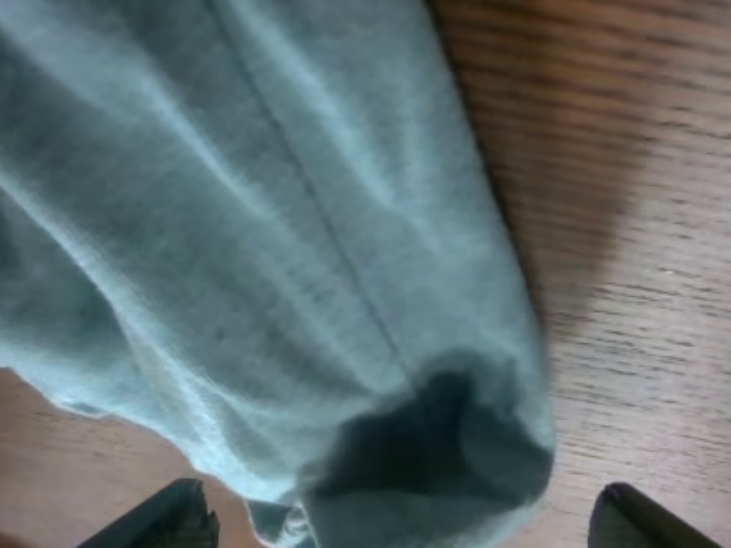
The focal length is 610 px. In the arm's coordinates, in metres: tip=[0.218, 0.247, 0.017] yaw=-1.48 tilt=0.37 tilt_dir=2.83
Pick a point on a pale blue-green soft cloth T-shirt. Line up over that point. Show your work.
Pale blue-green soft cloth T-shirt: at (147, 204)
Where the gripper would land: (408, 452)
Error right in the image ≈ -0.031 m
Error up in the image ≈ 0.049 m
Image right, in the arm's axes = (cos(yaw), sin(yaw)) = (cos(-1.48), sin(-1.48)) = (0.091, -0.996)
Image up, in the arm's axes = (-sin(yaw), cos(yaw)) = (0.996, 0.091)
Move = error right · image right + error up · image up = -0.031 · (0.091, -0.996) + 0.049 · (0.996, 0.091) = (0.046, 0.035) m
New position = tip + move = (0.218, 0.247) + (0.046, 0.035) = (0.264, 0.282) m
Distance to move = √(0.046² + 0.035²) = 0.058 m
Lined up before the move (within 0.02 m)? 0.058 ≥ 0.02, so no
